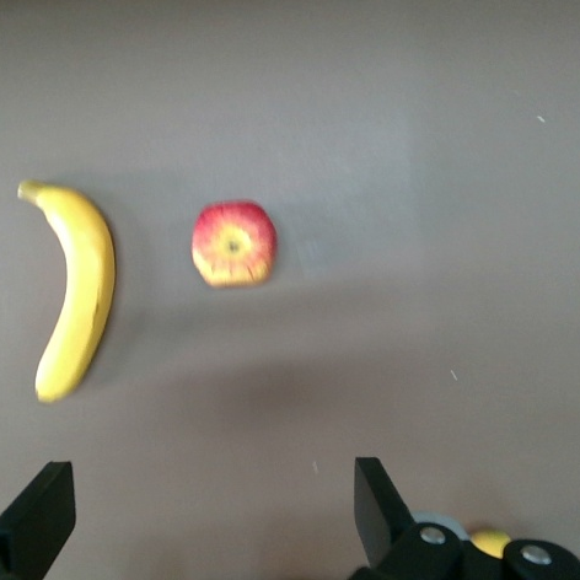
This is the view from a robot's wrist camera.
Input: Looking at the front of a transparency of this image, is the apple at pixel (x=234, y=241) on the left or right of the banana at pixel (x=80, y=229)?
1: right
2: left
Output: 1: right
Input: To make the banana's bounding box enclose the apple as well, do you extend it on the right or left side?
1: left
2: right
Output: 2: right
